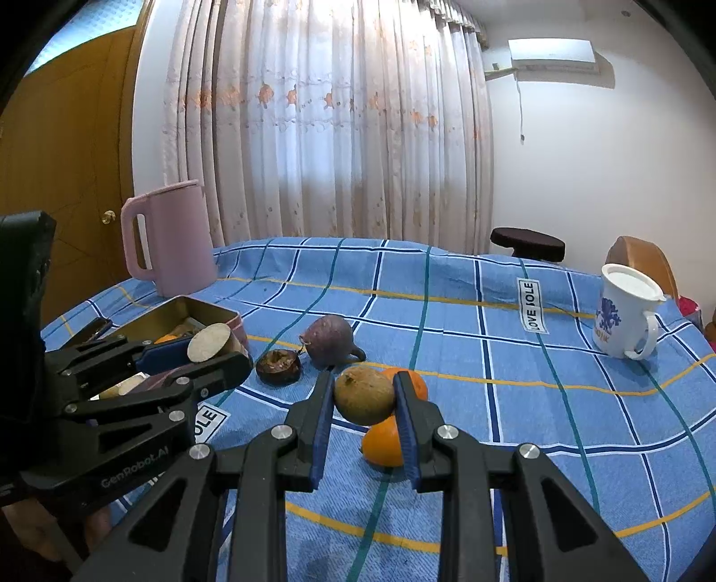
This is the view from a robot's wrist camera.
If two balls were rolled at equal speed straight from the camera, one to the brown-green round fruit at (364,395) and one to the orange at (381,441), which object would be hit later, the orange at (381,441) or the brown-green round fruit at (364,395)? The orange.
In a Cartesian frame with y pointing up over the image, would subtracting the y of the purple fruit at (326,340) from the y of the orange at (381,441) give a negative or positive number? Negative.
